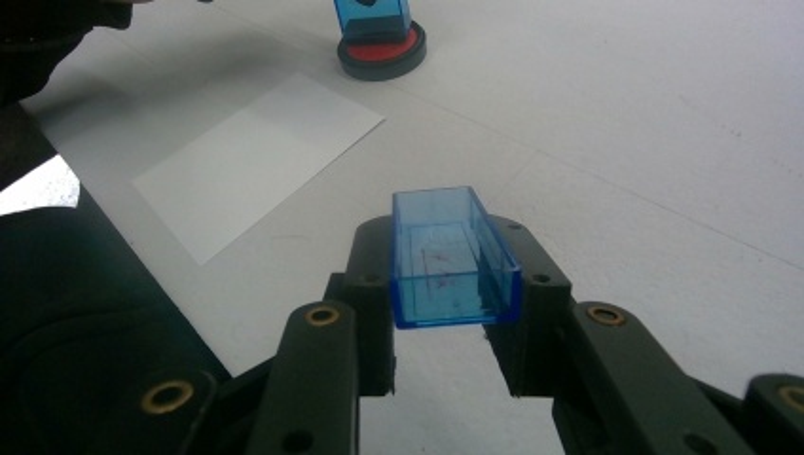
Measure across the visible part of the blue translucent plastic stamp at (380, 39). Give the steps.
True size ≈ 6.2 cm
Opposite edges: (342, 39), (425, 39)
Size in pixels = 425 - 342 = 83 px
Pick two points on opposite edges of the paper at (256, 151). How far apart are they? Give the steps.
True size ≈ 14.5 cm
Opposite edges: (167, 223), (331, 92)
Size in pixels = √((331 - 167)² + (223 - 92)²) = 210 px
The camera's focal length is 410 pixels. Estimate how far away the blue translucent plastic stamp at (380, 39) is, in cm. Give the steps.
Depth = focal length × true size / size in pixels = 410 × 6.2 / 83 = 30.6 cm
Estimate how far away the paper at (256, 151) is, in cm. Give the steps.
Depth = focal length × true size / size in pixels = 410 × 14.5 / 210 = 28.3 cm
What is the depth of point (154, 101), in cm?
33.6
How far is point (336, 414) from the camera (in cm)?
5.1
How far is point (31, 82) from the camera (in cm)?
33.0
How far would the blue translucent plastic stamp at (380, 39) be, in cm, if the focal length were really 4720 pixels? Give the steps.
Depth = focal length × true size / size in pixels = 4720 × 6.2 / 83 = 352.6 cm
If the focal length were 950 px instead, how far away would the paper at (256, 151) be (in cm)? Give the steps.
Depth = focal length × true size / size in pixels = 950 × 14.5 / 210 = 65.6 cm
